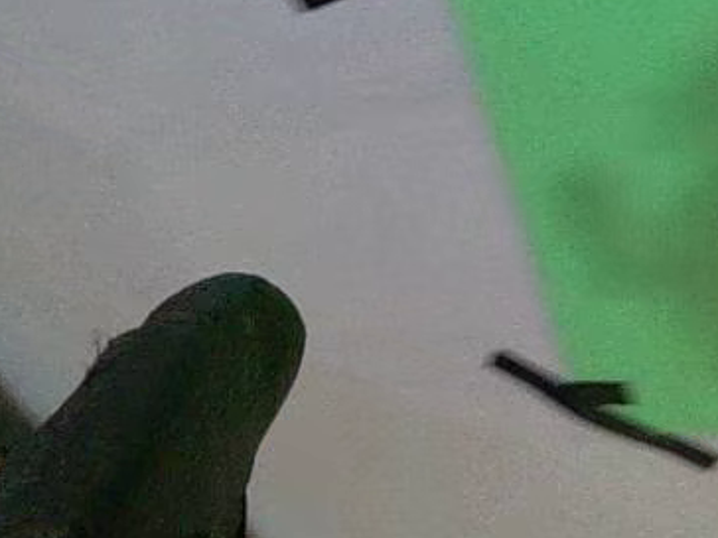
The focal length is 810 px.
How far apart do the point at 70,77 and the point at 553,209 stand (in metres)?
0.234

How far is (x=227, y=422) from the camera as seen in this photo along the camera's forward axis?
8.3 centimetres

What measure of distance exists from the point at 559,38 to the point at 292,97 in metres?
0.120

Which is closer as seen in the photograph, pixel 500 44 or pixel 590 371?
pixel 500 44

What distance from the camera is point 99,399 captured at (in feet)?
0.242

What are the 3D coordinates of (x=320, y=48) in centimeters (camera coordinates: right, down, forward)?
(-1.5, -8.8, 32.3)

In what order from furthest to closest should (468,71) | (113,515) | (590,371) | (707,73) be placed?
(590,371) → (468,71) → (707,73) → (113,515)

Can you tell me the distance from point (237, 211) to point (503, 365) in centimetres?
15.3

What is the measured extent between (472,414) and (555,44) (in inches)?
8.71

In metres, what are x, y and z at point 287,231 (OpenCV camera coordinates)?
(-0.034, -0.018, 0.399)

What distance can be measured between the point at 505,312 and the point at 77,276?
26.8 cm

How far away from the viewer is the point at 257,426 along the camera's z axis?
9.3cm

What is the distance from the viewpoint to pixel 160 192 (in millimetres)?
418

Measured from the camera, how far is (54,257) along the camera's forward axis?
498mm

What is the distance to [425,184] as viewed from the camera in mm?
345

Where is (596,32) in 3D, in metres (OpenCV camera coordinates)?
(0.083, -0.083, 0.270)

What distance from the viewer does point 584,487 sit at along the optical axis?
0.434m

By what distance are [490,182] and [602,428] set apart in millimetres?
152

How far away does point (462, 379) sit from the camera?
41.6cm

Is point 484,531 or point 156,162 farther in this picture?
point 484,531

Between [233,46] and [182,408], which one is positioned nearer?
[182,408]

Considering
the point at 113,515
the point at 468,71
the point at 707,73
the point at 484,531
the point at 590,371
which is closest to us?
the point at 113,515

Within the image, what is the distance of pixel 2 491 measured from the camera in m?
0.065
